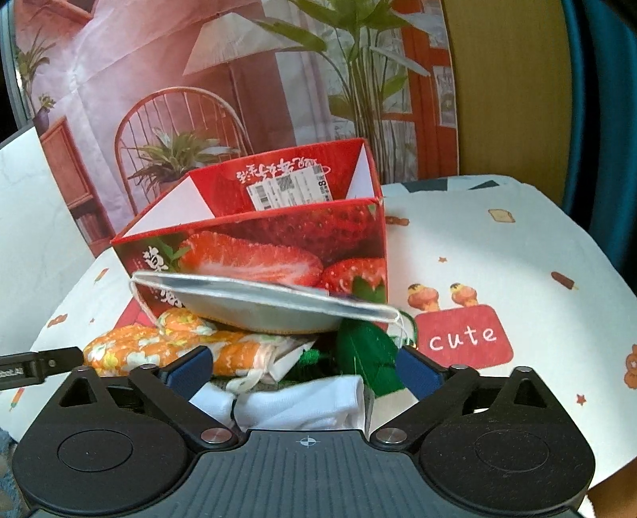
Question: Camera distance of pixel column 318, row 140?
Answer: ~0.672 m.

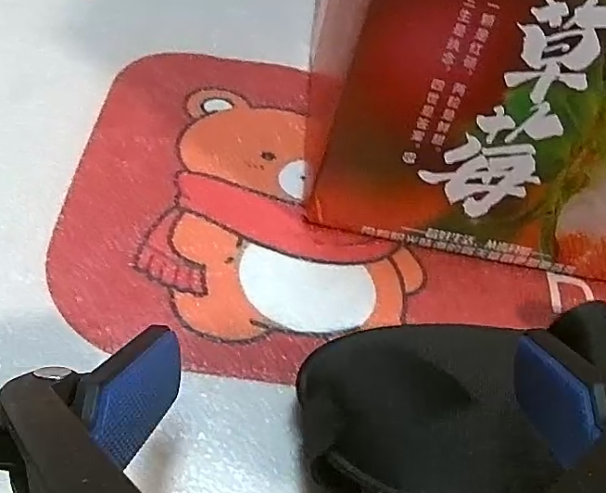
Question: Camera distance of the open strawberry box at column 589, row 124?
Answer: ~0.208 m.

